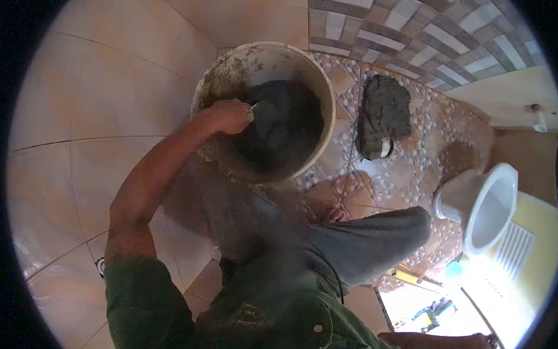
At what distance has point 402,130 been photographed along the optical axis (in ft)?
1.82

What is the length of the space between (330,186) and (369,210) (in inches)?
7.36

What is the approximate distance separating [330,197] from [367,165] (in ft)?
0.60

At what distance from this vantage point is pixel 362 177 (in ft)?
2.06

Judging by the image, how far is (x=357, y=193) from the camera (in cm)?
63.7

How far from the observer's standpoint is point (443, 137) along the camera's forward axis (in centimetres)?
53.4

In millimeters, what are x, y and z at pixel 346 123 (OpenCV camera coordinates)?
(236, -181, 605)

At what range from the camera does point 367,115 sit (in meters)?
0.55

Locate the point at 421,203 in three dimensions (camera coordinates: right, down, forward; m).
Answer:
(0.586, 0.117, 0.589)

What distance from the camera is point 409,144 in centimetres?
56.8

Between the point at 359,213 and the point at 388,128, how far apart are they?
33.4 cm

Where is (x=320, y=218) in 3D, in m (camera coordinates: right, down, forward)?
(0.153, 0.167, 0.670)

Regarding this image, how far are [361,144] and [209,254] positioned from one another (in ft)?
2.62

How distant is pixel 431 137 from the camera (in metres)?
0.55

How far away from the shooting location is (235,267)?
417mm

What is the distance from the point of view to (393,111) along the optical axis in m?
0.54
